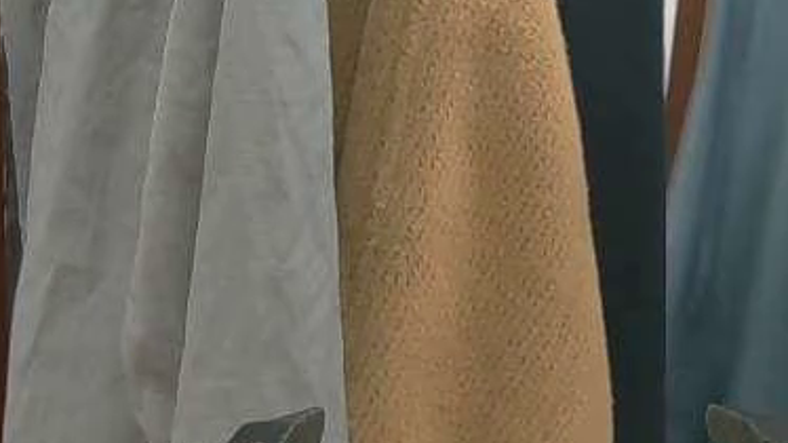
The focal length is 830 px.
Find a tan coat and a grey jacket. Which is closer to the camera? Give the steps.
Tan coat: pixel (462, 138), depth ~ 34.3 cm
Grey jacket: pixel (159, 201), depth ~ 30.2 cm
Compare the depths: 30.2 < 34.3
Answer: grey jacket
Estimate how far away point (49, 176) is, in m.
0.37
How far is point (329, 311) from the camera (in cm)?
30.5
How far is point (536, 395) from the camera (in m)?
0.36
